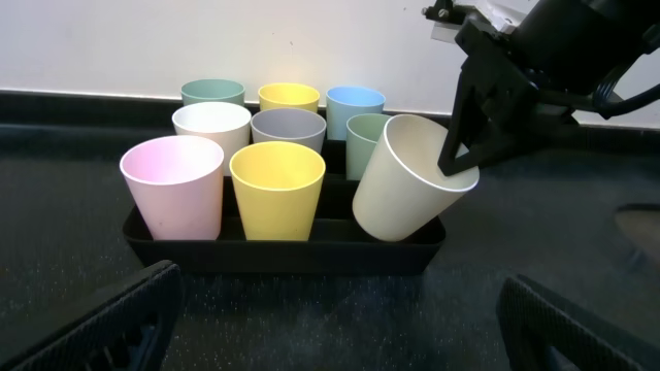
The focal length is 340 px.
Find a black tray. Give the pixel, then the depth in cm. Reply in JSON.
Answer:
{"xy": [278, 256], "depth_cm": 28.5}

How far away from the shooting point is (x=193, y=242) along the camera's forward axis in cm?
26.8

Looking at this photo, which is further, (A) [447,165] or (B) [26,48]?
(B) [26,48]

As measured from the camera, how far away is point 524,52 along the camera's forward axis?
17.9cm

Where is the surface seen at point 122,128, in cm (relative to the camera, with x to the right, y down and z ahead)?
(-31.5, -9.1, 52.1)

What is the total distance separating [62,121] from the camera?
512 mm

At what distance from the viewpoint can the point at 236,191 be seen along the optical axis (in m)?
0.275

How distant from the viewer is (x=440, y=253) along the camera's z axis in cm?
33.9

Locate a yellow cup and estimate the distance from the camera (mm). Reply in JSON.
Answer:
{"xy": [275, 190], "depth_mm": 255}

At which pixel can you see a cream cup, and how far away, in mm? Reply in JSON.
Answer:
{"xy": [406, 180], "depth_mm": 238}

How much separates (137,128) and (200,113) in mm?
218

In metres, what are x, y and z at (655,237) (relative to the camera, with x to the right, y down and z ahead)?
(0.394, 0.061, 0.393)

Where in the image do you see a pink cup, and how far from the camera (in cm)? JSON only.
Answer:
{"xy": [173, 186], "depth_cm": 24.8}

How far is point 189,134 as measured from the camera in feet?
1.071

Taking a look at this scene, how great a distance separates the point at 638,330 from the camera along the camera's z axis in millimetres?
278

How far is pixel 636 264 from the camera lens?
0.345 m

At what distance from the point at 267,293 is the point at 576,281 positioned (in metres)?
0.293

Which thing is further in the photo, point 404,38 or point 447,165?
point 404,38

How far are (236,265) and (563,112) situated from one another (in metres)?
0.255

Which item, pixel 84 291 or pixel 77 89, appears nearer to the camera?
pixel 84 291

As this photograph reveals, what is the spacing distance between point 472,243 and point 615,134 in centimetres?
42.2
